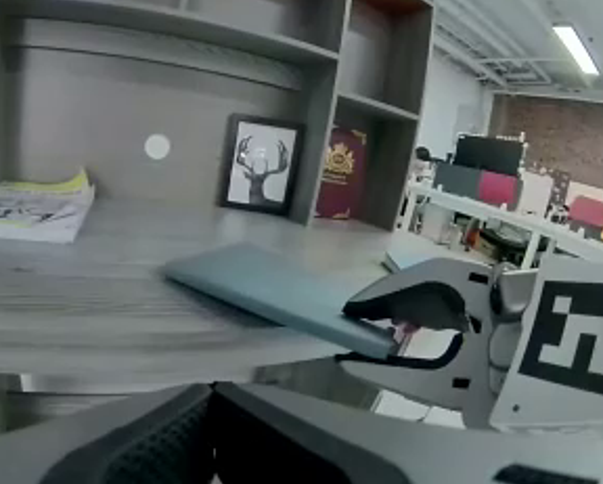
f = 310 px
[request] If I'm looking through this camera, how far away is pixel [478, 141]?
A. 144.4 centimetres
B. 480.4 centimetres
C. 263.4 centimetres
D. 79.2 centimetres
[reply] C. 263.4 centimetres
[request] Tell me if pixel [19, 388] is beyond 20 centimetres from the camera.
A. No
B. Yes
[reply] B. Yes
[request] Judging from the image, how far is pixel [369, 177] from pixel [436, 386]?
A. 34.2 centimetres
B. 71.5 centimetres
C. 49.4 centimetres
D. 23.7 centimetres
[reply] B. 71.5 centimetres
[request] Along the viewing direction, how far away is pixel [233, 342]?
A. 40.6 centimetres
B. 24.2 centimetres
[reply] B. 24.2 centimetres
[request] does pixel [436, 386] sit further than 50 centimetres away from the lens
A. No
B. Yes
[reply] A. No
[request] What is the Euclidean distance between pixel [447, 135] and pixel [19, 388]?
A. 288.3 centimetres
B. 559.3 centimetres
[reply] B. 559.3 centimetres
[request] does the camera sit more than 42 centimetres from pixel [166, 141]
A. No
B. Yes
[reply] B. Yes
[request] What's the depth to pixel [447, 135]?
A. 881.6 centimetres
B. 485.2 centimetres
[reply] B. 485.2 centimetres
